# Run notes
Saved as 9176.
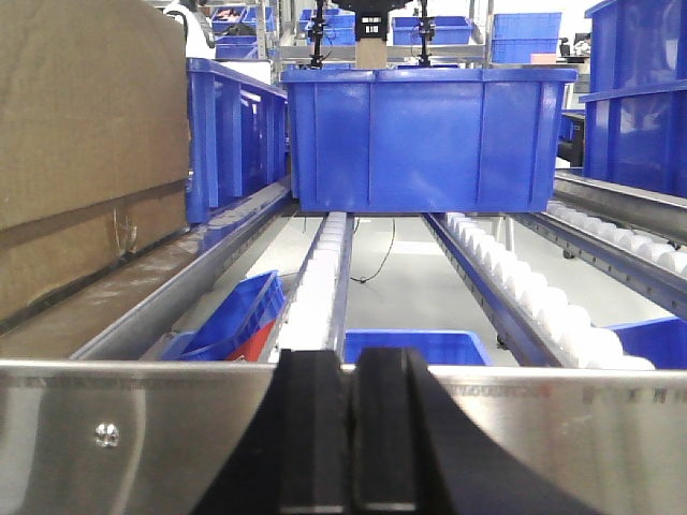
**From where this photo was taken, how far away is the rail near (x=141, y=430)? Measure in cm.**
It's 18.9 centimeters away.

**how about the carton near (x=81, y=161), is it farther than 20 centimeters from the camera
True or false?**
True

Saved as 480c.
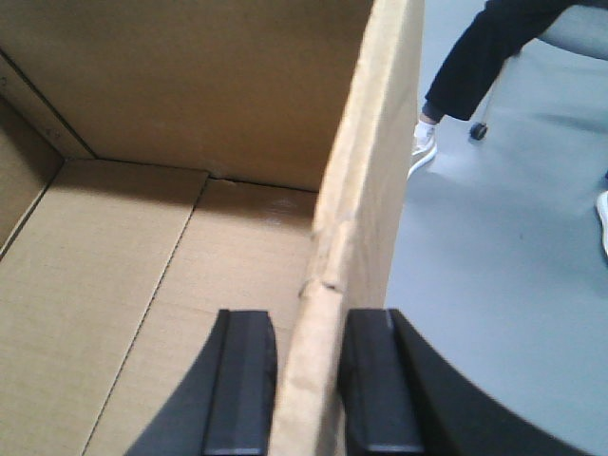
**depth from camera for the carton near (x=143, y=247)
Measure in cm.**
It's about 34.5 centimeters away.

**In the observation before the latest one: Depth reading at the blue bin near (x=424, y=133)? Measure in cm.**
Somewhere near 65.9 centimeters.

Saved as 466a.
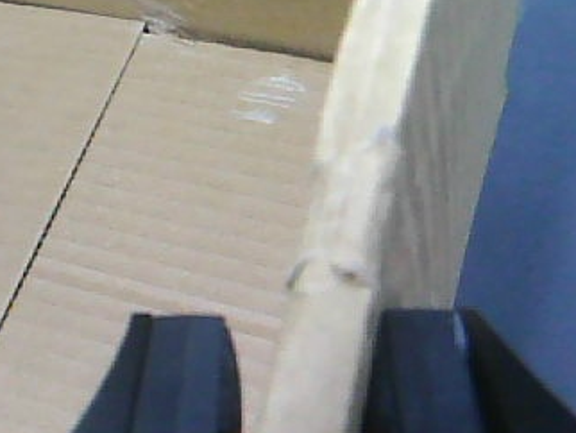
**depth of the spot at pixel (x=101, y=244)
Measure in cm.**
Depth: 32.6 centimeters.

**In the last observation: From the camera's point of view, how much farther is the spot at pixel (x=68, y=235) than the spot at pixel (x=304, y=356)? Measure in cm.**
Roughly 24.2 centimeters.

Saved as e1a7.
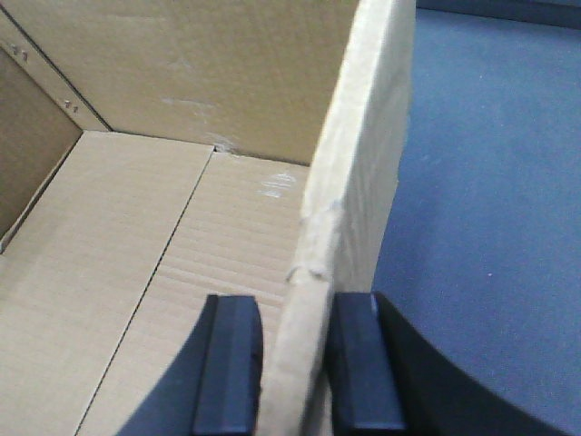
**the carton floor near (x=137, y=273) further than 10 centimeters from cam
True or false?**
True

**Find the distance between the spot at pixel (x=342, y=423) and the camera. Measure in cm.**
It's roughly 7.2 centimeters from the lens.

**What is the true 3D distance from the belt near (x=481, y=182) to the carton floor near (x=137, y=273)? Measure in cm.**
Just about 44.2 centimeters.

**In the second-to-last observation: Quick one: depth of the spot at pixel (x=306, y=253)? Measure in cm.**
The camera is 9.6 centimeters from the spot at pixel (x=306, y=253).

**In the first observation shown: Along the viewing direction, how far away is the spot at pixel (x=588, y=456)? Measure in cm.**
I'd say 19.0 centimeters.

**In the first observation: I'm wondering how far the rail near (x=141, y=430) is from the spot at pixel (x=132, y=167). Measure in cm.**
Around 26.6 centimeters.

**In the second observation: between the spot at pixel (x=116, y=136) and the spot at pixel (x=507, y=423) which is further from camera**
It would be the spot at pixel (x=116, y=136).

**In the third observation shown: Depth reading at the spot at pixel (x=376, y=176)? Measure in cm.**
It's roughly 9.3 centimeters from the lens.

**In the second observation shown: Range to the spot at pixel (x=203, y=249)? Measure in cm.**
Its depth is about 33.7 centimeters.

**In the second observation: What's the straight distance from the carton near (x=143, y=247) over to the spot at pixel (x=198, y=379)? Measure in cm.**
Somewhere around 28.0 centimeters.

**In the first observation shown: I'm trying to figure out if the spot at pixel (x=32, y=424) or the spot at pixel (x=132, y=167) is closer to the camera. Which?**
The spot at pixel (x=32, y=424) is nearer.

